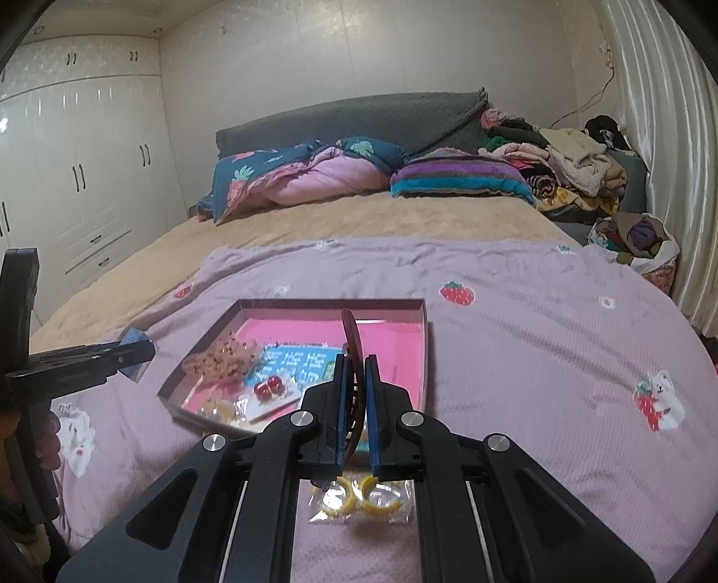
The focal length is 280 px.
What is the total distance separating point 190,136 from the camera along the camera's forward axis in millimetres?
2055

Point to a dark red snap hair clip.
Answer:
(353, 346)

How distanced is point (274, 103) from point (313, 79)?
0.378 metres

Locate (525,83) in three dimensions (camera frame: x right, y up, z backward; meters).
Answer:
(1.266, 1.580, -1.395)

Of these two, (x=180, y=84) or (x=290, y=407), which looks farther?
(x=180, y=84)

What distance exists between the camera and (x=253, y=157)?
1258mm

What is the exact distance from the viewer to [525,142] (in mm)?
1285

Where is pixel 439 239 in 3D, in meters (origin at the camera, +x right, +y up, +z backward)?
(0.196, 0.128, -0.663)

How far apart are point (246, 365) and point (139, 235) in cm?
249.7

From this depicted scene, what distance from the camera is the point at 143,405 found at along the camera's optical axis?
28.2cm

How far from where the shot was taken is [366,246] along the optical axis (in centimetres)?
64.0

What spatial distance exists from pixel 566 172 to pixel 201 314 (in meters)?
1.757

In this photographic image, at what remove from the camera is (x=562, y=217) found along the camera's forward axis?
122.3 centimetres

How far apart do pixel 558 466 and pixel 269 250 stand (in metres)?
0.689

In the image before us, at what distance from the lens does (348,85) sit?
5.702 ft

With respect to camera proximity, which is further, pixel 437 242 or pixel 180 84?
pixel 180 84

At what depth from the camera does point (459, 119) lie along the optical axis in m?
1.595

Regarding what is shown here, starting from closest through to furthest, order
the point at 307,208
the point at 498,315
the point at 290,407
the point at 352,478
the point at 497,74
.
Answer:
the point at 352,478
the point at 290,407
the point at 498,315
the point at 307,208
the point at 497,74
